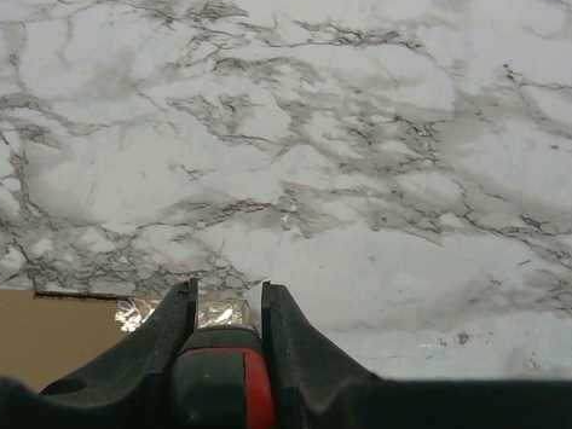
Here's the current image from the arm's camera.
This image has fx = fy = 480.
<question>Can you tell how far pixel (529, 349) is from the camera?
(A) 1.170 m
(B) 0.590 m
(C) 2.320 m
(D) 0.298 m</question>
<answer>D</answer>
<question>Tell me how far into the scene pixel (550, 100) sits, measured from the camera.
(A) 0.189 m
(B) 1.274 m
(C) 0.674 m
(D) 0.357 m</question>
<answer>D</answer>
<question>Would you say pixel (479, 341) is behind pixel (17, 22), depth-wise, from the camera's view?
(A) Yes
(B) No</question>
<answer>B</answer>
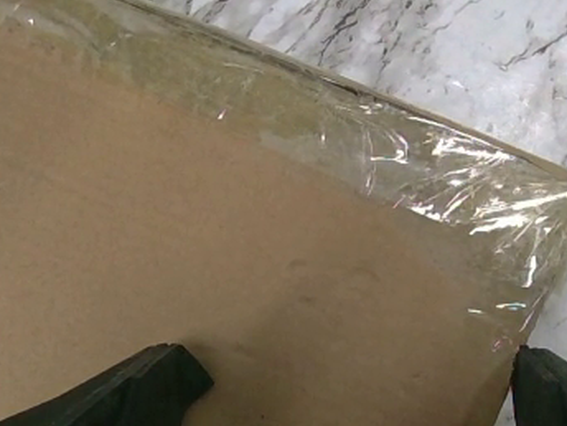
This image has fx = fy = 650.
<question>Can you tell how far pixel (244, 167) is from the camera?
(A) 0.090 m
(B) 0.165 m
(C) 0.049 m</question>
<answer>B</answer>
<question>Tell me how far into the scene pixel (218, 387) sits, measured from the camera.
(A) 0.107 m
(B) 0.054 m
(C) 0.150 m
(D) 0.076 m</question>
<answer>C</answer>
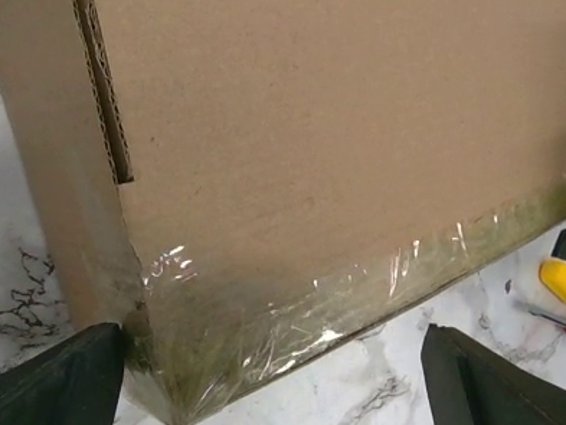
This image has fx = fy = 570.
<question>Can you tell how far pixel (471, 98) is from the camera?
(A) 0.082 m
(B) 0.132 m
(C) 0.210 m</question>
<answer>C</answer>
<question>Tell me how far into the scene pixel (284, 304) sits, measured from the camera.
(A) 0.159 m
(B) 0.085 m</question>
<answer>A</answer>
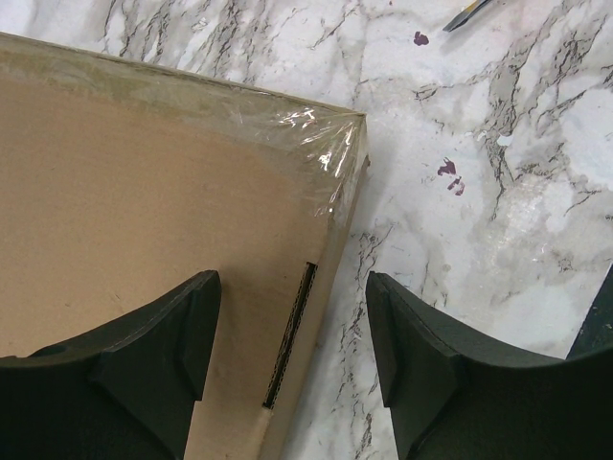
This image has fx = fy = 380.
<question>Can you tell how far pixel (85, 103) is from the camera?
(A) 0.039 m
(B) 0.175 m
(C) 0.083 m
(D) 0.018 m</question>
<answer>B</answer>
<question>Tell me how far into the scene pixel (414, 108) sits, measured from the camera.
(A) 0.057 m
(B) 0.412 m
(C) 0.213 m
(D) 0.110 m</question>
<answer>C</answer>
